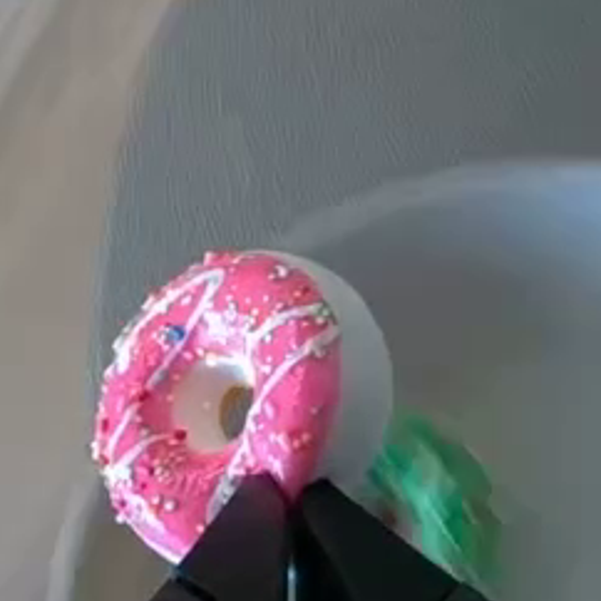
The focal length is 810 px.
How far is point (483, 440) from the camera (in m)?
0.182
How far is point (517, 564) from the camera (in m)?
0.177
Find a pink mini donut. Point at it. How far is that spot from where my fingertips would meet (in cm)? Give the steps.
Where the fingertips would meet: pixel (304, 524), depth ≈ 11.0 cm
Pink mini donut: pixel (232, 338), depth ≈ 11.3 cm
Forward = object depth - fingertip depth = 11.3 - 11.0 = 0.3 cm
Right of the fingertips ≈ -1.0 cm
Down from the fingertips ≈ -2.5 cm
Total distance = sqrt(forward^2 + right^2 + down^2) = sqrt(0.3^2 + (-1.0)^2 + (-2.5)^2) = 2.7 cm
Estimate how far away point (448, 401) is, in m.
0.183
